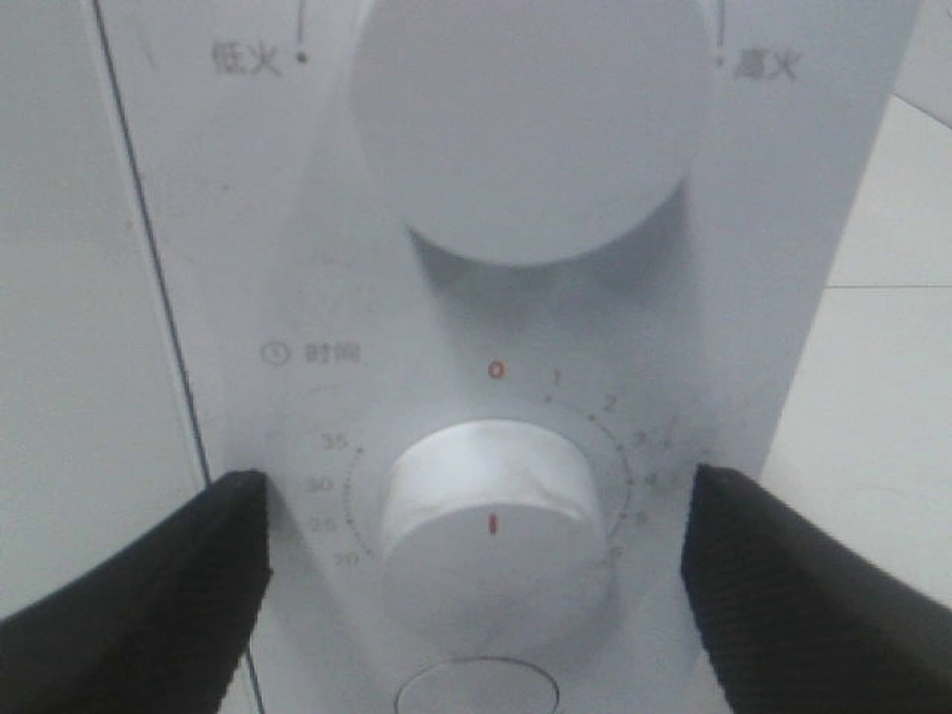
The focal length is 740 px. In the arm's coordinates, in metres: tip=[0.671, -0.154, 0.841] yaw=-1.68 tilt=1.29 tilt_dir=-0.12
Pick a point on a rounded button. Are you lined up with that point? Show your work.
Rounded button: at (476, 690)
Where the gripper would land if lowered straight down: (477, 521)
Offset right in the image ≈ 0.004 m
Offset up in the image ≈ 0.003 m
Image right, in the arm's axes = (cos(yaw), sin(yaw)) = (cos(-1.68), sin(-1.68)) = (-0.109, -0.994)
Image up, in the arm's axes = (-sin(yaw), cos(yaw)) = (0.994, -0.109)
Move = offset right × image right + offset up × image up = 0.004 × (-0.109, -0.994) + 0.003 × (0.994, -0.109) = (0.003, -0.004) m
New position = tip + move = (0.671, -0.154) + (0.003, -0.004) = (0.674, -0.158) m
Length of the move = √(0.003² + (-0.004)²) = 0.005 m
Lined up (within 0.02 m)? 0.005 < 0.02, so yes
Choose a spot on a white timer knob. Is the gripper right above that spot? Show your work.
White timer knob: at (497, 515)
Where the gripper would land if lowered straight down: (477, 521)
Offset right in the image ≈ 0.002 m
Offset up in the image ≈ -0.008 m
Image right, in the arm's axes = (cos(yaw), sin(yaw)) = (cos(-1.68), sin(-1.68)) = (-0.109, -0.994)
Image up, in the arm's axes = (-sin(yaw), cos(yaw)) = (0.994, -0.109)
Move = offset right × image right + offset up × image up = 0.002 × (-0.109, -0.994) + (-0.008) × (0.994, -0.109) = (-0.008, -0.001) m
New position = tip + move = (0.671, -0.154) + (-0.008, -0.001) = (0.663, -0.155) m
Length of the move = √((-0.008)² + (-0.001)²) = 0.008 m
Lined up (within 0.02 m)? 0.008 < 0.02, so yes
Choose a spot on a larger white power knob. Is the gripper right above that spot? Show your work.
Larger white power knob: at (530, 121)
Where the gripper would land if lowered straight down: (477, 521)
Offset right in the image ≈ 0.002 m
Offset up in the image ≈ -0.005 m (measured parallel to the ground, though from here the point appears above the landing spot)
Image right, in the arm's axes = (cos(yaw), sin(yaw)) = (cos(-1.68), sin(-1.68)) = (-0.109, -0.994)
Image up, in the arm's axes = (-sin(yaw), cos(yaw)) = (0.994, -0.109)
Move = offset right × image right + offset up × image up = 0.002 × (-0.109, -0.994) + (-0.005) × (0.994, -0.109) = (-0.005, -0.001) m
New position = tip + move = (0.671, -0.154) + (-0.005, -0.001) = (0.666, -0.155) m
Length of the move = √((-0.005)² + (-0.001)²) = 0.005 m
Lined up (within 0.02 m)? 0.005 < 0.02, so yes
